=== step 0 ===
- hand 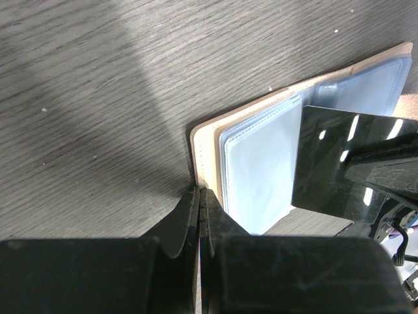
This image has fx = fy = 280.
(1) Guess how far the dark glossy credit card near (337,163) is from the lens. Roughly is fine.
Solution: ~17 cm
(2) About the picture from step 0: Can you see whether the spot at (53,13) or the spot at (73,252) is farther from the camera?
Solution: the spot at (53,13)
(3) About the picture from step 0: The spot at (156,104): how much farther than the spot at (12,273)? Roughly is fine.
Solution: ~8 cm
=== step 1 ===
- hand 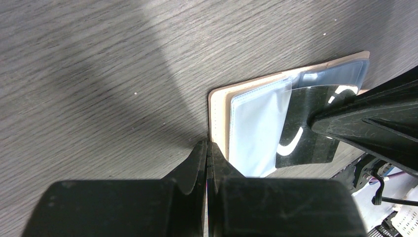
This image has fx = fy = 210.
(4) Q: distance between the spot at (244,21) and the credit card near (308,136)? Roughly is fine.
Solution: ~12 cm
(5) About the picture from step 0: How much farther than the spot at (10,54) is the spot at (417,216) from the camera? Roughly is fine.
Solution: ~33 cm
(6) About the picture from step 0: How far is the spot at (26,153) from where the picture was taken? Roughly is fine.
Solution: ~10 cm
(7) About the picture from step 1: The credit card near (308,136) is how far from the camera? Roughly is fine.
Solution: ~19 cm
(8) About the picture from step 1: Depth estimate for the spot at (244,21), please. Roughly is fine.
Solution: ~12 cm
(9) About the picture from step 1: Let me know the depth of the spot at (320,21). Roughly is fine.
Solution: ~14 cm
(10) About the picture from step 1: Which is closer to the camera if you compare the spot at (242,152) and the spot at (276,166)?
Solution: the spot at (242,152)
